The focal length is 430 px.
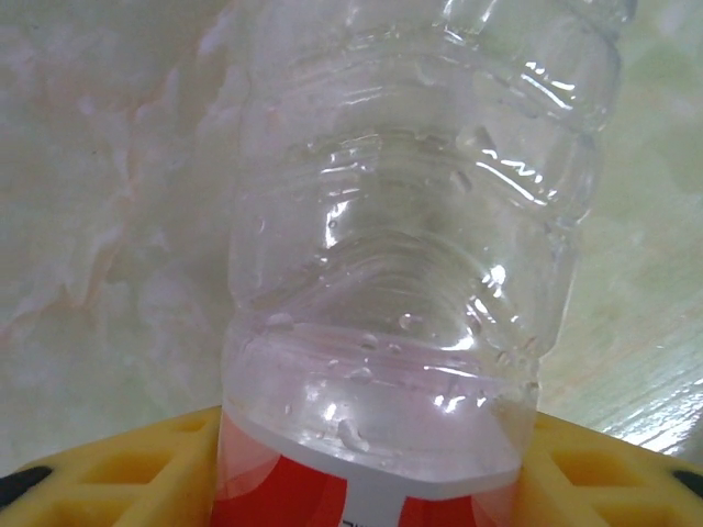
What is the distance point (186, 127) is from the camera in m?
0.140

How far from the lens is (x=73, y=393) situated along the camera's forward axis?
6.09 inches

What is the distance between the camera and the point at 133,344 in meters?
0.149

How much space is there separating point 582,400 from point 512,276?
41mm

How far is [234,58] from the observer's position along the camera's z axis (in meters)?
0.135

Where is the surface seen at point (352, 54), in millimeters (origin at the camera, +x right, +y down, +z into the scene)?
(0, -62, 128)

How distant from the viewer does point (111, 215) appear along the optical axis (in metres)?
0.147

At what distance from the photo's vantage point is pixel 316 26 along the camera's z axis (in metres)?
0.130

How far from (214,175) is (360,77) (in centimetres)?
5.5

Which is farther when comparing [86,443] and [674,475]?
[86,443]

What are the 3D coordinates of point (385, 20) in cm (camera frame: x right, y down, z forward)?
(1.0, -7.1, 12.6)

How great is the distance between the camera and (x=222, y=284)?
14.1 centimetres

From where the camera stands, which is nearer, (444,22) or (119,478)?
(119,478)

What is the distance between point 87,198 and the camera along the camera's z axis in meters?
0.148

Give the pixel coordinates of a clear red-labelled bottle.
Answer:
(408, 276)

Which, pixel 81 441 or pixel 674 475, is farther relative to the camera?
pixel 81 441

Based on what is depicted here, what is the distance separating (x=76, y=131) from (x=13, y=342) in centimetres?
8.1

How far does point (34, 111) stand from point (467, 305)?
16.1 cm
